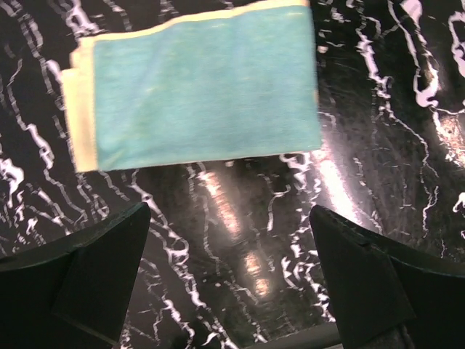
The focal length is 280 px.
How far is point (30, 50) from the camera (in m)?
0.297
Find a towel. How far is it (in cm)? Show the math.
Position in the image: (216, 85)
Edges: (65, 98), (315, 72)
Size in the image = sqrt((315 - 65)^2 + (98 - 72)^2) = 251 px
Physical size: about 23.7 cm
Depth = focal length * physical size / size in the image = 280 * 23.7 / 251 = 26.4 cm
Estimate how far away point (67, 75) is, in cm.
27.3
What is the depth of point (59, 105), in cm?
30.2
